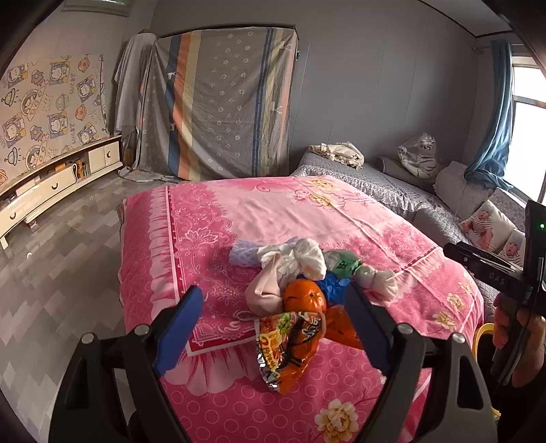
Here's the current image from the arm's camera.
Question: Give me the depth of pixel x=188, y=206. Reply in plain English.
Answer: The distance from the camera to pixel x=188, y=206 is 45.2cm.

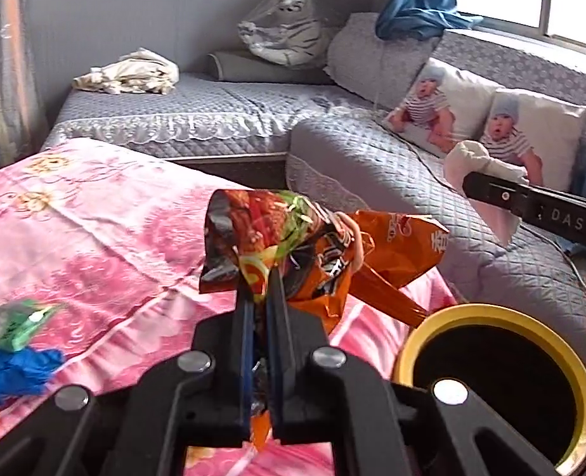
Question: Give me the depth of pixel x=510, y=281. Reply in plain English.
Answer: The distance from the camera to pixel x=510, y=281 is 74.9cm.

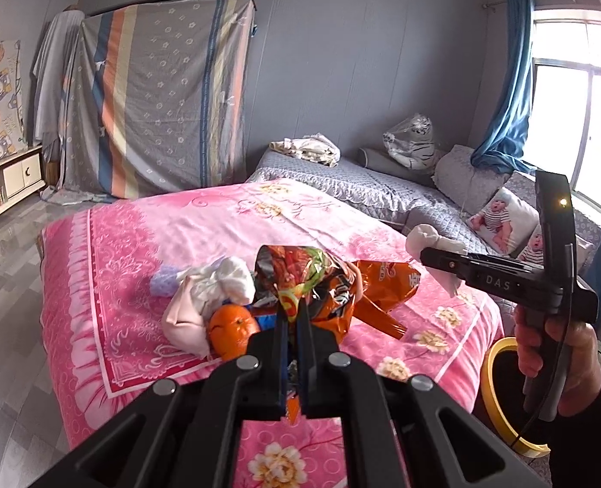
Question: Give me the depth of pixel x=465, y=160. Reply in plain English.
Answer: The distance from the camera to pixel x=465, y=160 is 184.2cm.

